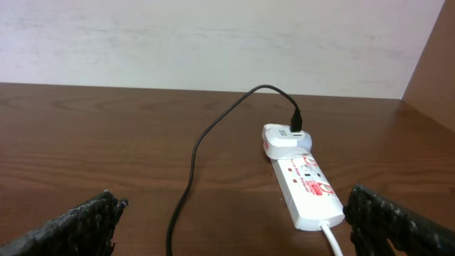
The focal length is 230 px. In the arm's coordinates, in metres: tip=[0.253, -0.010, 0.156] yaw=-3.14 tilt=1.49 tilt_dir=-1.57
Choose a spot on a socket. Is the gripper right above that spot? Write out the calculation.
Socket: at (306, 188)
Going straight down, the gripper lands: below the picture
Error right in the picture ≈ 0.114 m
Error up in the picture ≈ 0.163 m
Picture right, in the arm's axes = (cos(yaw), sin(yaw)) = (cos(-3.14), sin(-3.14)) = (-1.000, -0.002)
Picture up, in the arm's axes = (-sin(yaw), cos(yaw)) = (0.002, -1.000)
Move = error right × picture right + error up × picture up = 0.114 × (-1.000, -0.002) + 0.163 × (0.002, -1.000) = (-0.114, -0.163) m
Target = tip + move = (0.253, -0.010) + (-0.114, -0.163) = (0.139, -0.173) m
Length of the move = √((-0.114)² + (-0.163)²) = 0.199 m
Lined up (within 0.02 m)? 0.199 ≥ 0.02, so no
